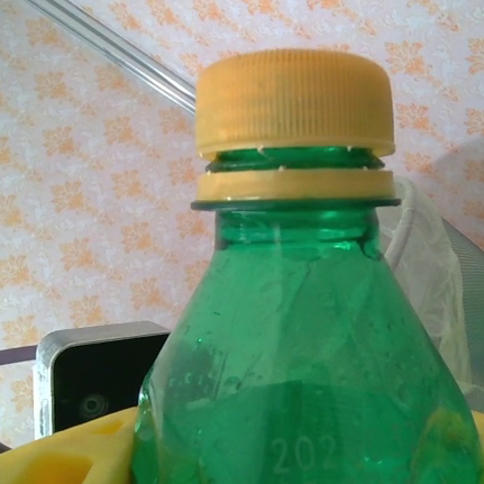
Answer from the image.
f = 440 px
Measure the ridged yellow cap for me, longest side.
0.033 m.
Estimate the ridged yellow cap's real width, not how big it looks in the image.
0.015 m.
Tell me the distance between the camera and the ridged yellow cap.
0.068 m.
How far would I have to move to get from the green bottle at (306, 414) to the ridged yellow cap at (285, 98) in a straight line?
0.047 m.
